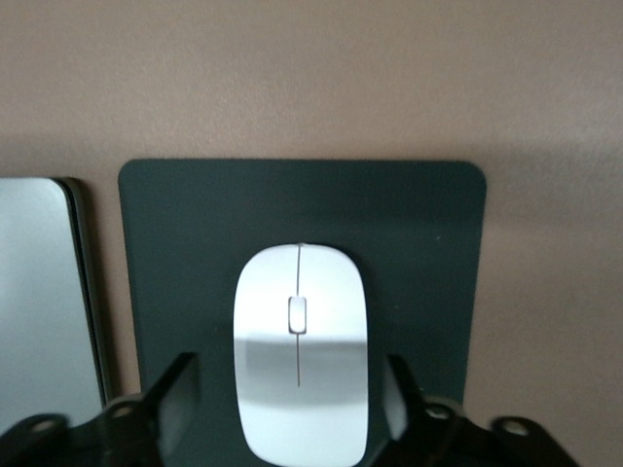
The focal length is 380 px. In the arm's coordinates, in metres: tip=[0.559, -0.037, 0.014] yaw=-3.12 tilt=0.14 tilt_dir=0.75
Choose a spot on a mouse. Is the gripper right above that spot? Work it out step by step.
Mouse: at (299, 350)
Spot straight below the gripper: (290, 380)
Offset right in the picture ~ 0.004 m
Offset up in the picture ~ 0.016 m
Picture right, in the arm's axes = (cos(yaw), sin(yaw)) = (cos(-3.12), sin(-3.12)) = (-1.000, -0.022)
Picture up, in the arm's axes = (-sin(yaw), cos(yaw)) = (0.022, -1.000)
Move = offset right * picture right + offset up * picture up = 0.004 * (-1.000, -0.022) + 0.016 * (0.022, -1.000) = (-0.004, -0.016) m
Goal = tip + move = (0.559, -0.037) + (-0.004, -0.016) = (0.555, -0.053) m
Length of the move = sqrt((-0.004)**2 + (-0.016)**2) = 0.016 m
Lined up (within 0.02 m)? 0.016 < 0.02, so yes
